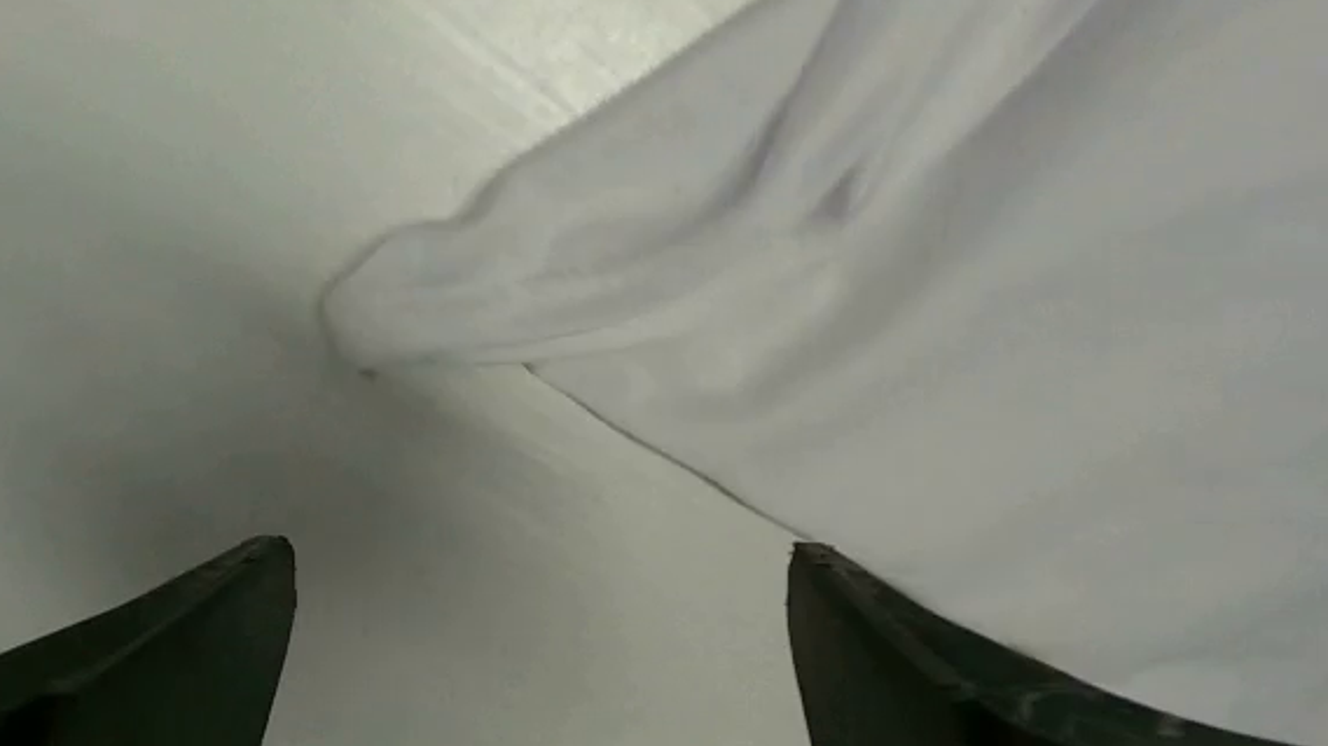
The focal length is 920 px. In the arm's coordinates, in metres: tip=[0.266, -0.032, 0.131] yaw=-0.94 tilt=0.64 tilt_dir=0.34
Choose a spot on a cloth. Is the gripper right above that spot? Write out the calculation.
Cloth: at (948, 256)
Going straight down, the gripper lands at: (467, 402)
Offset right in the image ≈ 0.143 m
Offset up in the image ≈ 0.040 m
Image right, in the arm's axes = (cos(yaw), sin(yaw)) = (cos(-0.94), sin(-0.94)) = (0.590, -0.808)
Image up, in the arm's axes = (-sin(yaw), cos(yaw)) = (0.808, 0.590)
Move = offset right * image right + offset up * image up = 0.143 * (0.590, -0.808) + 0.040 * (0.808, 0.590) = (0.117, -0.092) m
Goal = tip + move = (0.266, -0.032) + (0.117, -0.092) = (0.383, -0.124) m
Distance to move = sqrt(0.117^2 + (-0.092)^2) = 0.149 m
Lined up (within 0.02 m)? 0.149 >= 0.02, so no
